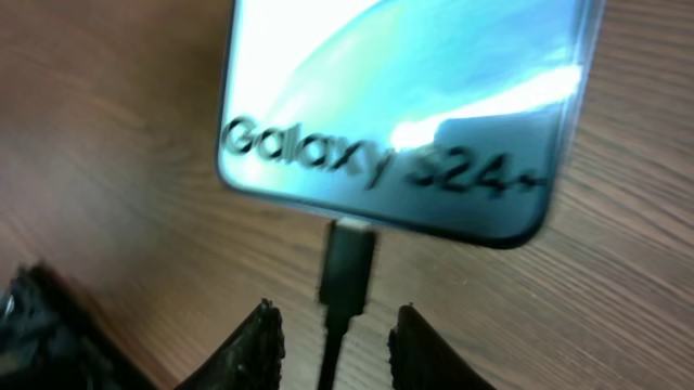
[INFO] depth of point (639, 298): 0.21 m
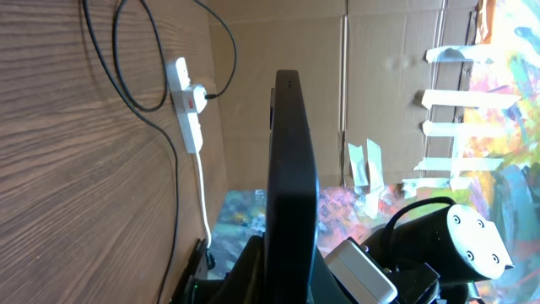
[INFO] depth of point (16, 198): 0.22 m
